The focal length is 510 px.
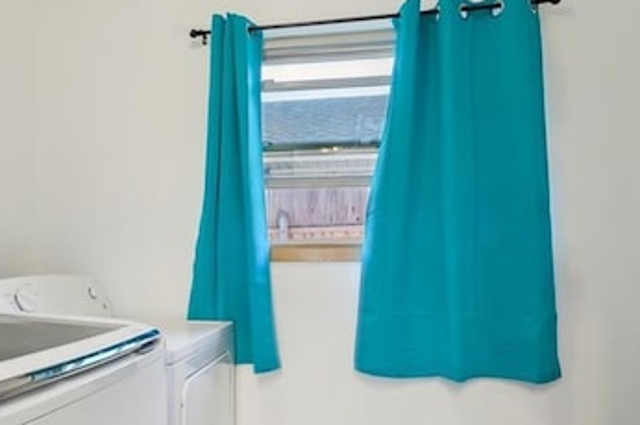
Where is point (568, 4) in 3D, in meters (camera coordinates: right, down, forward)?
(0.83, -0.70, 2.07)

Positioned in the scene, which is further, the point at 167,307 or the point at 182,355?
the point at 167,307

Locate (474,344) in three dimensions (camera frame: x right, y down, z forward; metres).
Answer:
(0.52, 0.47, 1.88)

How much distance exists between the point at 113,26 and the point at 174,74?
14.0 inches

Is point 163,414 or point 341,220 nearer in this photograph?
point 163,414

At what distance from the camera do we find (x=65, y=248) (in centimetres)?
204

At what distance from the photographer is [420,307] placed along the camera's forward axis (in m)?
1.90

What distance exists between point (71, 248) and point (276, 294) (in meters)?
0.90

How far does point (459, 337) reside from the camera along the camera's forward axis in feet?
6.07

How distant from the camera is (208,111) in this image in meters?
2.03

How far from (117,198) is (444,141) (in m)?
1.28

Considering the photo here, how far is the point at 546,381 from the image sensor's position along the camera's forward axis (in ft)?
6.06

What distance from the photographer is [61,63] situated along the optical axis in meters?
2.14

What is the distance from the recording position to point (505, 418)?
1931 millimetres

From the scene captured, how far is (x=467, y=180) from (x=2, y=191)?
1.72m

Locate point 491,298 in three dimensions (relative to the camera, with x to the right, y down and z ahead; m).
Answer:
(0.57, 0.31, 1.89)

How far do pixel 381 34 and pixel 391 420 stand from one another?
4.89 feet

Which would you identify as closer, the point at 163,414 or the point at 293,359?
the point at 163,414

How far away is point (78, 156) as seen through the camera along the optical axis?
208 cm

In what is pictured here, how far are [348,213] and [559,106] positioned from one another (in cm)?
81

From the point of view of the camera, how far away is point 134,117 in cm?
210
